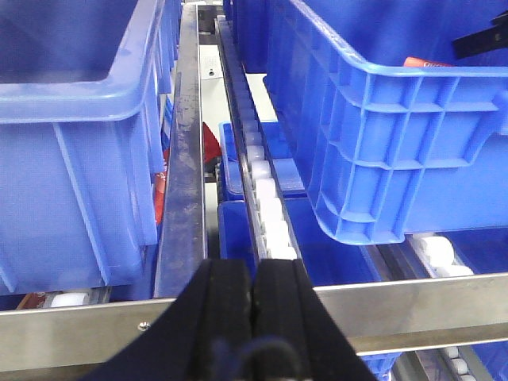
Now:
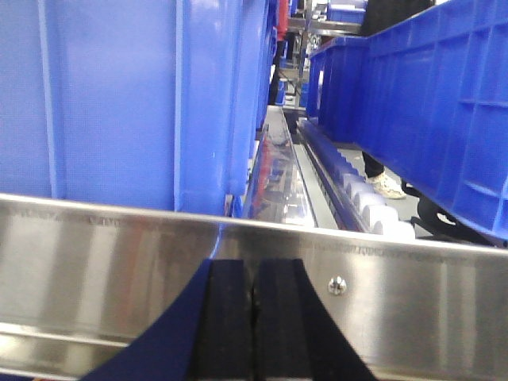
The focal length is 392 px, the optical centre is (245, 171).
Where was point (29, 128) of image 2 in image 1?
[24, 260]
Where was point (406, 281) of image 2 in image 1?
hidden
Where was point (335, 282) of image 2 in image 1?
hidden
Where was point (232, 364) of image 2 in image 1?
on the gripper
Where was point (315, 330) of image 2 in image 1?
on the gripper
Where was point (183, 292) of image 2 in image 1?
on the gripper
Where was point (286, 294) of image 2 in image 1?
on the gripper
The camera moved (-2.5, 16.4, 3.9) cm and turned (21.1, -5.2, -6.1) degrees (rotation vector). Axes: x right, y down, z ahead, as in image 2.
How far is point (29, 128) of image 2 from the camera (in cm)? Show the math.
Same point in image 1: (24, 260)
Lens distortion: small
Corrected for the turn = (24, 260) rotated by (-21.1, 5.2, 6.1) degrees = (22, 397)
Parallax in y = 397 − 128 = 269 px
Pixels from centre = 397 − 171 = 226 px
Depth = (focal length × move down − pixels from centre × move ahead) ÷ parallax = (392 × 16.4 − 226 × 3.9) ÷ 269 = (6428.8 − 881.4) ÷ 269 = 5547.4 ÷ 269 = 20.6 cm
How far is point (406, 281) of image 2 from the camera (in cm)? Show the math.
Same point in image 1: hidden, so can't triangulate
Depth by eye ≈ 20.5 cm
